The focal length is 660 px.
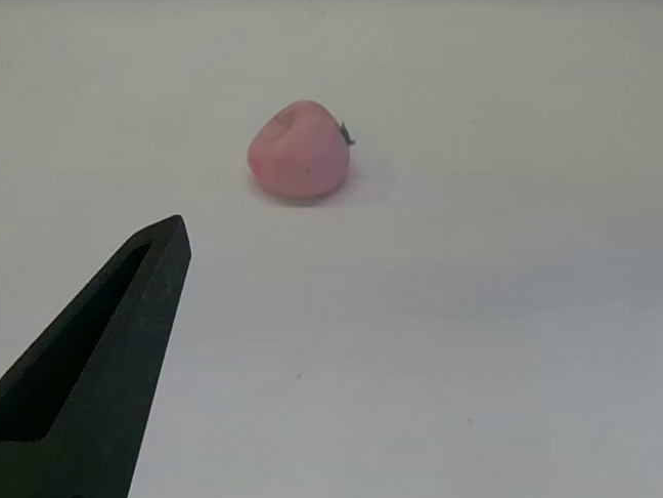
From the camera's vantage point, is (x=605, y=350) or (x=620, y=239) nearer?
(x=605, y=350)

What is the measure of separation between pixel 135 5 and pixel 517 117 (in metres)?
0.416

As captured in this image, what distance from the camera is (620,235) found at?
0.377 meters

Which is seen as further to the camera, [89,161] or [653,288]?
[89,161]

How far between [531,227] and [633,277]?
65mm

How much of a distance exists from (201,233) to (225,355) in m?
0.098

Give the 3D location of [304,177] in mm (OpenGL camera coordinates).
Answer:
(-16, 44, -414)

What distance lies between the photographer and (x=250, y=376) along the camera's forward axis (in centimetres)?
31.6

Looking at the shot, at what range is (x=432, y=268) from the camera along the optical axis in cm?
36.4

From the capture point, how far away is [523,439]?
28.0 cm

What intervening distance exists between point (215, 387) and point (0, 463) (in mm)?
243

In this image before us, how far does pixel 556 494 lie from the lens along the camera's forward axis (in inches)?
10.22

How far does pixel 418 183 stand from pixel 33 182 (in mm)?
254

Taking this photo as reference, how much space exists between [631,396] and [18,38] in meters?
0.604

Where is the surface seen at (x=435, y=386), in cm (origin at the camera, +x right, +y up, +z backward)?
(4.9, -6.4, -30.4)

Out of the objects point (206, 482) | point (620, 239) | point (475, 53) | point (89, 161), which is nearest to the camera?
point (206, 482)

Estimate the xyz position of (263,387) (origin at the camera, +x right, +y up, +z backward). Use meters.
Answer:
(-0.031, -0.065, -0.310)

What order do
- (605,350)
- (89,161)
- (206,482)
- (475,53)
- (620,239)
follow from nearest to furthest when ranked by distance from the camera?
1. (206,482)
2. (605,350)
3. (620,239)
4. (89,161)
5. (475,53)

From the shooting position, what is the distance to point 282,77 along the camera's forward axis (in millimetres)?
548

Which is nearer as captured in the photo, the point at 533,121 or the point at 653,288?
the point at 653,288

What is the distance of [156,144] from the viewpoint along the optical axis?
0.478 metres

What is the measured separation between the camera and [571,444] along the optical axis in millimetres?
277

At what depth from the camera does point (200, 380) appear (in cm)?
31.6
